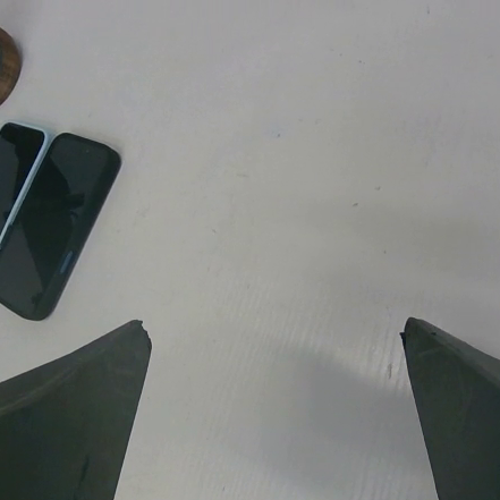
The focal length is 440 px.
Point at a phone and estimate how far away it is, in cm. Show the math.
Position in the image: (45, 238)
Endpoints: (11, 310), (91, 141)
Size in the image = √((91 - 11)² + (310 - 141)²) = 187 px
Physical size ≈ 14.9 cm
Distance = focal length · physical size / size in the image = 440 · 14.9 / 187 = 35.1 cm
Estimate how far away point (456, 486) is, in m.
0.106
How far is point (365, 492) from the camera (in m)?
0.231
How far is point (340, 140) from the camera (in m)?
0.283
